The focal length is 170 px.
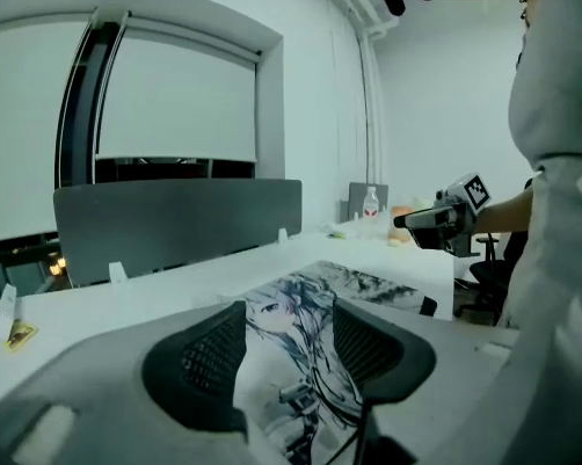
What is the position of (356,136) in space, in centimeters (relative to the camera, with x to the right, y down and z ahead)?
(52.9, -76.2, 123.7)

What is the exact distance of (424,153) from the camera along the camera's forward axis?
132.3 centimetres

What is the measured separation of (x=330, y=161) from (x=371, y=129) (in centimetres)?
77.0

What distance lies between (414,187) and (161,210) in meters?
1.890

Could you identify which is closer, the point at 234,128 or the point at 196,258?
the point at 196,258

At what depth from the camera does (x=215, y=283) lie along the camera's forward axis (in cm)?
39.4

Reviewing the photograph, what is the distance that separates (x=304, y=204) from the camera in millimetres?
868

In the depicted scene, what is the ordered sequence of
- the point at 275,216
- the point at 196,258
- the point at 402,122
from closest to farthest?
the point at 196,258
the point at 275,216
the point at 402,122

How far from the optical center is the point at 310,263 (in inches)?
20.23

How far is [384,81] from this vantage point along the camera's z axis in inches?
52.40

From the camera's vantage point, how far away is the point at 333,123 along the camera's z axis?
3.172 ft

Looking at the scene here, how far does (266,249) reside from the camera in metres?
0.622

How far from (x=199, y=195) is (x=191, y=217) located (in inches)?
2.56

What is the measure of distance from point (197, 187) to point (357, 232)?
0.684 metres

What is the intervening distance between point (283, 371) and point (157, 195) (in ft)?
1.480

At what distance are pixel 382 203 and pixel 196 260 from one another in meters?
1.505

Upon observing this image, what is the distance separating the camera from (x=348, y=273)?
1.466 feet

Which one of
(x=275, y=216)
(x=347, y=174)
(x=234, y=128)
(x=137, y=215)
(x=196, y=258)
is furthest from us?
(x=347, y=174)

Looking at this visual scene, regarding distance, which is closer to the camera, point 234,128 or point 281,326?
point 281,326

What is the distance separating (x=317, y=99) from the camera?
0.819 metres

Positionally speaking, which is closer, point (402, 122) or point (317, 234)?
point (317, 234)

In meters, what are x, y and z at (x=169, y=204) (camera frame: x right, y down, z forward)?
(-0.311, -0.068, 0.392)

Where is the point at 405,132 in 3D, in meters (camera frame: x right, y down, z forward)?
(1.117, -0.946, 1.374)
